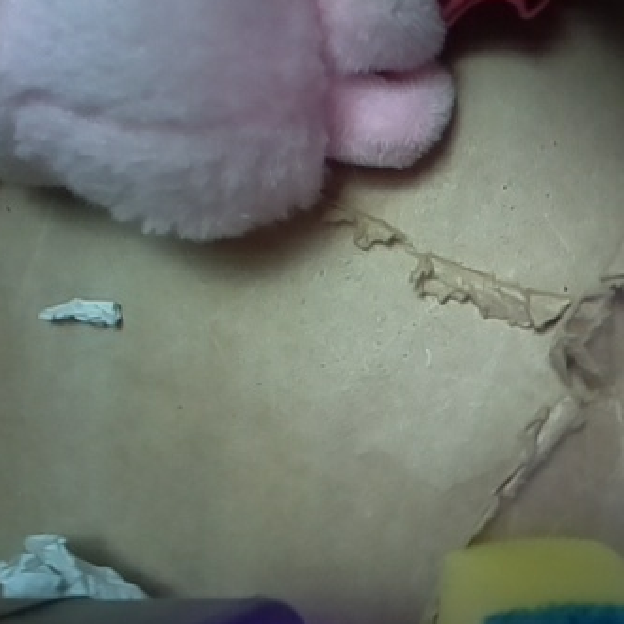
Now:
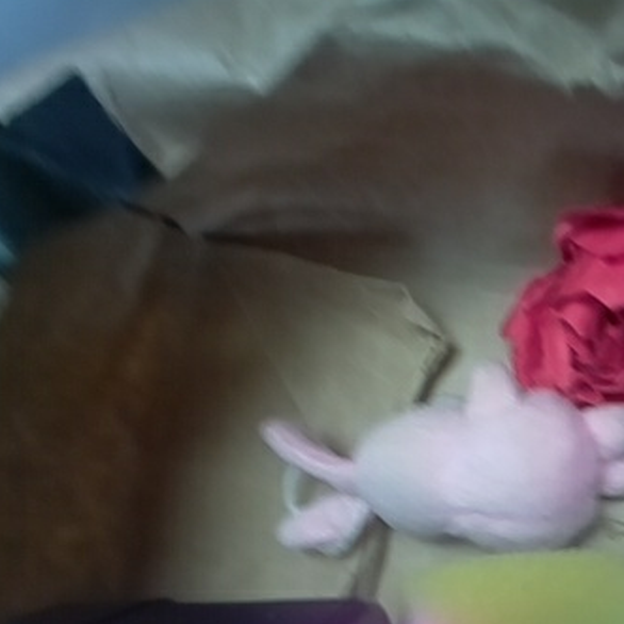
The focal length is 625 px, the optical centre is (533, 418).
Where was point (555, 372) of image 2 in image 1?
out of view
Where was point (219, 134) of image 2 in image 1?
out of view
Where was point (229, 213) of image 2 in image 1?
out of view
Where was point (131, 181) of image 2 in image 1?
out of view
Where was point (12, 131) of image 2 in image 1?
out of view
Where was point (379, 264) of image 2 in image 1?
out of view
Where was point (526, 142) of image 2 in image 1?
out of view
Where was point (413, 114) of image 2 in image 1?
out of view
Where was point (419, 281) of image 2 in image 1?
out of view
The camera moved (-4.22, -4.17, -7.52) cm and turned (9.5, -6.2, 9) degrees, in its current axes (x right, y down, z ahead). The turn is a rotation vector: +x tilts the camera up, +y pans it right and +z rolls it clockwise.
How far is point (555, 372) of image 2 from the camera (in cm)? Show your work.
Same point in image 1: out of view, so can't triangulate
Depth by eye ~ 15.9 cm
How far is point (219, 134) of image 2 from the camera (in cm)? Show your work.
Same point in image 1: out of view, so can't triangulate
Depth by eye ~ 11.3 cm
